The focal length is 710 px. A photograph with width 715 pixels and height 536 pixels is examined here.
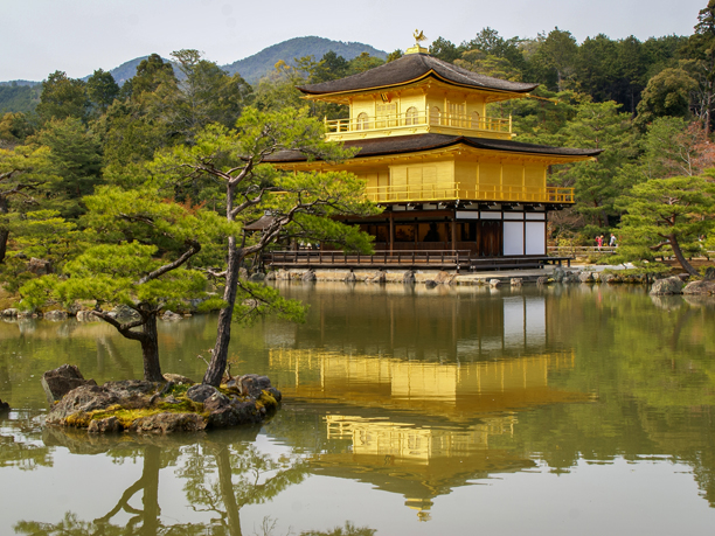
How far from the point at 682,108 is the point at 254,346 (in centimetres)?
4209

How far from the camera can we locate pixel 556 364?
37.6 ft

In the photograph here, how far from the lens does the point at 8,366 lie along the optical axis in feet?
40.2

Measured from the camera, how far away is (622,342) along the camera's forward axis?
1344cm

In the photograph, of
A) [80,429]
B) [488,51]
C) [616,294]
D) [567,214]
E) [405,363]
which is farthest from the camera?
[488,51]

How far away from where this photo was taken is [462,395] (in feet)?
31.3

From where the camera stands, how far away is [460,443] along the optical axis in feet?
24.5

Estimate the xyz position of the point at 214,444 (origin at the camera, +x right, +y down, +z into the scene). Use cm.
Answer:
(-156, 192, 770)

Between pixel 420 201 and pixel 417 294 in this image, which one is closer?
pixel 417 294

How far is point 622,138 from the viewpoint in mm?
42249

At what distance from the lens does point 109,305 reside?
9.47 metres

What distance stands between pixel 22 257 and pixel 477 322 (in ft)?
51.2

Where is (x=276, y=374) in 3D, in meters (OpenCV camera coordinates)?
(-1.28, 1.67, 11.09)

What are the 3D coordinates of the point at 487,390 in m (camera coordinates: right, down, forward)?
(1.80, 1.70, 9.80)

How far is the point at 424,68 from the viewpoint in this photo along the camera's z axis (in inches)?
1256

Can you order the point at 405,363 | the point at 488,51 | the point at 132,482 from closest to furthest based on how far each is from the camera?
the point at 132,482
the point at 405,363
the point at 488,51

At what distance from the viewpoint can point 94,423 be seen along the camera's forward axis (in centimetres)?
810

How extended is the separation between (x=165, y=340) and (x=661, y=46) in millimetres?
64124

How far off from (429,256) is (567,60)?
4530 centimetres

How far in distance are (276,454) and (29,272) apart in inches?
646

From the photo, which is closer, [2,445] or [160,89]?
[2,445]

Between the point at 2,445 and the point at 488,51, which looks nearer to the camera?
the point at 2,445

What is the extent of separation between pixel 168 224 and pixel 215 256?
10769 mm
